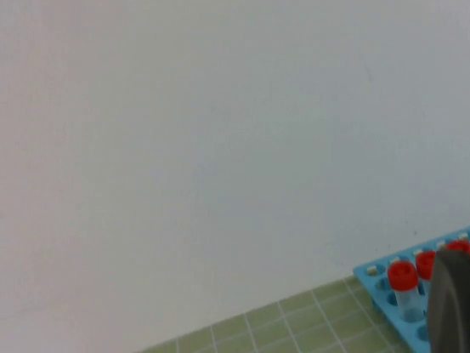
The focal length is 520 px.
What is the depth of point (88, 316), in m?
0.70
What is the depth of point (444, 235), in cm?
72.4
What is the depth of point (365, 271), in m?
0.68
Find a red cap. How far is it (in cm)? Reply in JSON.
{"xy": [401, 272], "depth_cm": 56.5}
